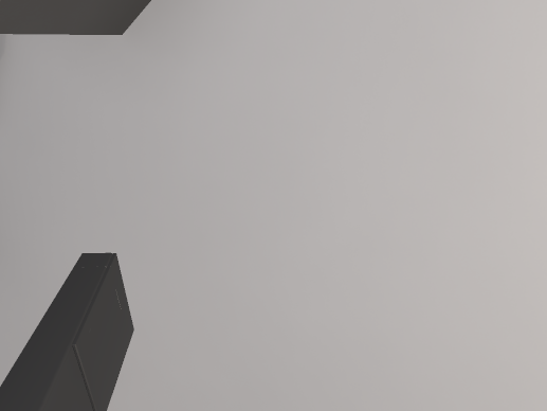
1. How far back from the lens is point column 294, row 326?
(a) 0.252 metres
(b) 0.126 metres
(a)
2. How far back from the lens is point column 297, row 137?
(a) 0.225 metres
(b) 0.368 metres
(a)
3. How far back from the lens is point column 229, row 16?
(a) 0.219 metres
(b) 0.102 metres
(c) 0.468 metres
(a)
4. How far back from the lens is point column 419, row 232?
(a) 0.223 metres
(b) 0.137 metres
(a)
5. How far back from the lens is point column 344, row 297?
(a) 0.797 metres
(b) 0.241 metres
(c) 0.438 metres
(b)
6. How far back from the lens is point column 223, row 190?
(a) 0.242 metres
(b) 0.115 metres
(a)
